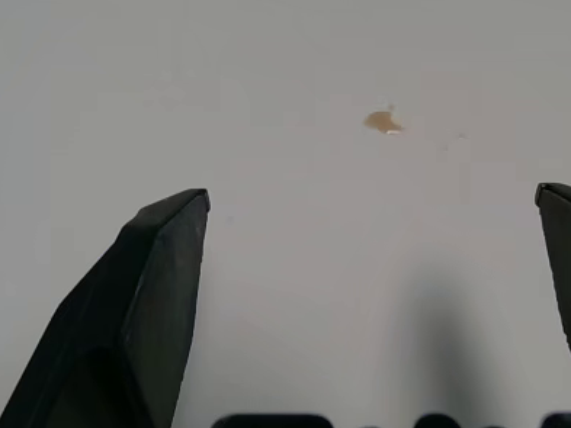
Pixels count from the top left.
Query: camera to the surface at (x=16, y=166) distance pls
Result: I'd say 19.8 cm.
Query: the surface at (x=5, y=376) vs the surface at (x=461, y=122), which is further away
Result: The farther one is the surface at (x=461, y=122).
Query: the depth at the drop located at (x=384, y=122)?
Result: The camera is 21.7 cm from the drop located at (x=384, y=122).
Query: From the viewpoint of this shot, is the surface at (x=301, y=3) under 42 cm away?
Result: Yep
